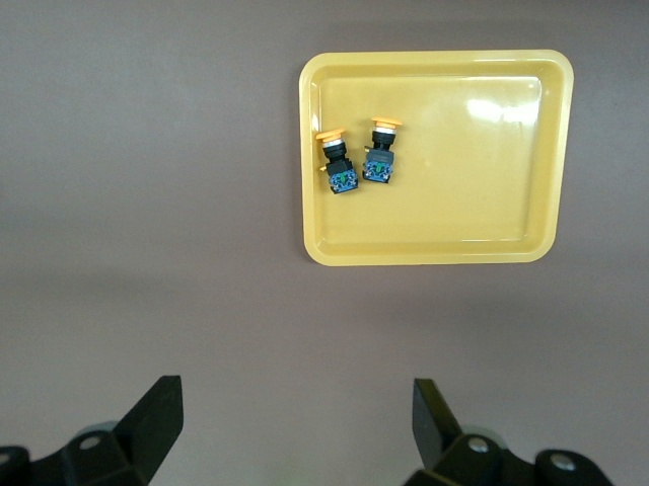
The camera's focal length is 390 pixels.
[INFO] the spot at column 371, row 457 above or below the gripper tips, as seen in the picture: below
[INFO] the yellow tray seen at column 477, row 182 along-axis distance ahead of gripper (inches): 14.8
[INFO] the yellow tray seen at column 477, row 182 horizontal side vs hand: right
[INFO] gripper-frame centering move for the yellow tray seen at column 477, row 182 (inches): right 8.5, up 3.9
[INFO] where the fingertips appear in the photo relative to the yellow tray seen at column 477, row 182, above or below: below
